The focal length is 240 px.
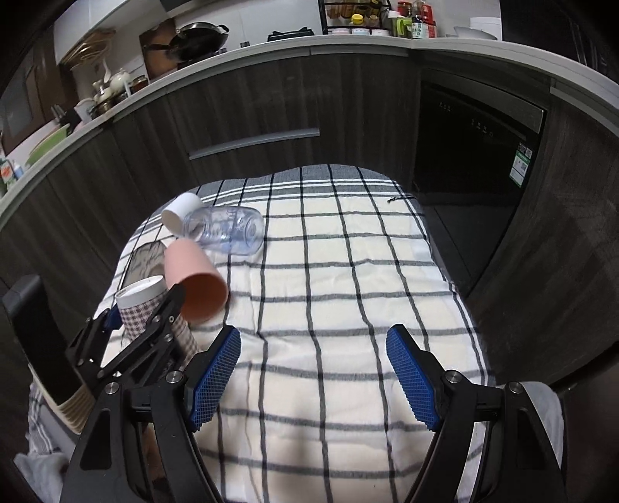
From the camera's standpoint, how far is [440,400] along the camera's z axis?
2.51 inches

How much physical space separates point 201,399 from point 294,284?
0.234 metres

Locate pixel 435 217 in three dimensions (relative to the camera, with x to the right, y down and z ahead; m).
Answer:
(0.468, -0.186, 0.815)

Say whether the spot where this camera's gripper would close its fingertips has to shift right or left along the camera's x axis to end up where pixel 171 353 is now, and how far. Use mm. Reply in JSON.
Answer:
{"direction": "left", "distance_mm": 91}

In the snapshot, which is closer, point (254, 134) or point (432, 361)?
point (432, 361)

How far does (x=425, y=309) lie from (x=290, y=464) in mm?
221

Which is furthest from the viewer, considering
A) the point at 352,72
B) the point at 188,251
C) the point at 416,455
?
the point at 352,72

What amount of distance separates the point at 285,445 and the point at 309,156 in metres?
0.995

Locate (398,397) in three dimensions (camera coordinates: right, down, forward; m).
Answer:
(0.082, 0.126, 0.193)

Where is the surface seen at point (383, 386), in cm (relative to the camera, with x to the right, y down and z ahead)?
(6.8, 11.7, 20.4)

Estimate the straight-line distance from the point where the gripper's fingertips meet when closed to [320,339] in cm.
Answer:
12.5

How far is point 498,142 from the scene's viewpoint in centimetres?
35.5

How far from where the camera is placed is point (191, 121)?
30.39 inches

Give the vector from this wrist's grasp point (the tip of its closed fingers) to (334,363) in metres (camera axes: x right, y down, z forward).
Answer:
(0.021, 0.062, 0.099)

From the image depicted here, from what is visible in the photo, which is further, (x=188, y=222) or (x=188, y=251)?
(x=188, y=222)

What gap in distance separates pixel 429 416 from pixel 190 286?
292mm

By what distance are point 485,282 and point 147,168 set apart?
1443mm

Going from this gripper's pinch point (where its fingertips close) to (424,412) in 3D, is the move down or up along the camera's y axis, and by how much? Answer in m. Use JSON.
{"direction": "down", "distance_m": 0.017}

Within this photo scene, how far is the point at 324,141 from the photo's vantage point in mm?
887

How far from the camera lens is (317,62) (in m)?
0.627

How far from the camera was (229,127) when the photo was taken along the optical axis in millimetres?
821

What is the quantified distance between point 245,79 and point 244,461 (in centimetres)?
103.2

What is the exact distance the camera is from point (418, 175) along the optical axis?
35.57 inches

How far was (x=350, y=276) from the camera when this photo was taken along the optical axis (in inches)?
11.73

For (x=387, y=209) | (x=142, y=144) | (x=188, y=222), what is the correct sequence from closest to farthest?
(x=188, y=222), (x=387, y=209), (x=142, y=144)

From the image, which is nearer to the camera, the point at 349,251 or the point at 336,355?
the point at 336,355

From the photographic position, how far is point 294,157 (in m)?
0.943
